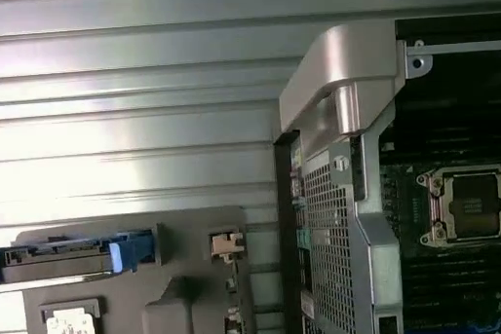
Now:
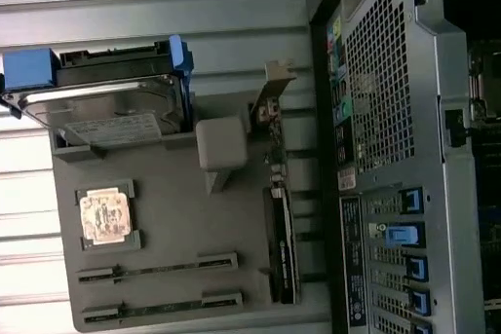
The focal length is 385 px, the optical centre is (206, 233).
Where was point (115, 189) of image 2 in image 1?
[81, 309]
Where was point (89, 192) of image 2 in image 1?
[55, 312]
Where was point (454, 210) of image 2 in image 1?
out of view
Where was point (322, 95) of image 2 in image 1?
[285, 214]
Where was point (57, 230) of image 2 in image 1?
out of view
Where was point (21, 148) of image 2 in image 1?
out of view
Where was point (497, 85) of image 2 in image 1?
[458, 206]
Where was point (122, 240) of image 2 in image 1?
out of view
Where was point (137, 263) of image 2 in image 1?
out of view
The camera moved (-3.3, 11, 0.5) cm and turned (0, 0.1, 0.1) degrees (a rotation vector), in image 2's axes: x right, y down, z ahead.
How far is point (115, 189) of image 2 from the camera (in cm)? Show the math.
Same point in image 1: (81, 309)
Lens distortion: small
Without the rotation = (81, 309) rotated by (0, -0.1, -0.1) degrees = (80, 309)
Parallax in y = 309 − 189 = 120 px
Pixels from centre = 309 − 233 = 76 px
Depth = (focal length × move down − pixels from centre × move ahead) / parallax = (385 × 11 − 76 × 0.5) / 120 = (4235 − 38) / 120 = 4197 / 120 = 35.0 cm
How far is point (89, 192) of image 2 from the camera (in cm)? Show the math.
Same point in image 1: (55, 312)
Lens distortion: small
Without the rotation = (55, 312) rotated by (0, -0.1, -0.1) degrees = (54, 312)
Parallax in y = 312 − 192 = 120 px
Pixels from centre = 312 − 233 = 79 px
Depth = (focal length × move down − pixels from centre × move ahead) / parallax = (385 × 11 − 79 × 0.5) / 120 = (4235 − 39.5) / 120 = 4195.5 / 120 = 35.0 cm
